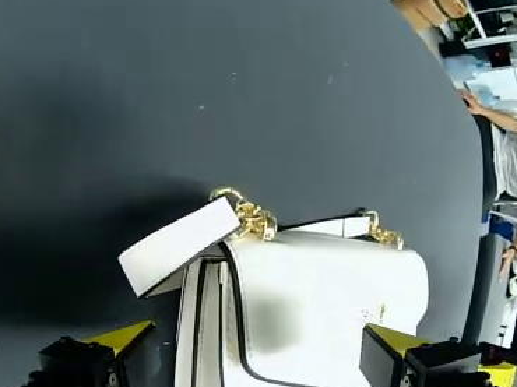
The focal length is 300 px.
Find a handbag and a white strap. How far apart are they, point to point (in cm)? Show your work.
Handbag: at (277, 305), depth ≈ 12.3 cm
White strap: at (165, 250), depth ≈ 10.7 cm
Difference across the image ≈ 4.9 cm
Depth difference = 12.3 - 10.7 = 1.6 cm
Distance = √(difference across the image² + depth difference²) = √(4.9² + 1.6²) = 5.2 cm
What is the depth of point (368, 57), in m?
0.248
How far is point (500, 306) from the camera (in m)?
1.199
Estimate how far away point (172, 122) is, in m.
0.145
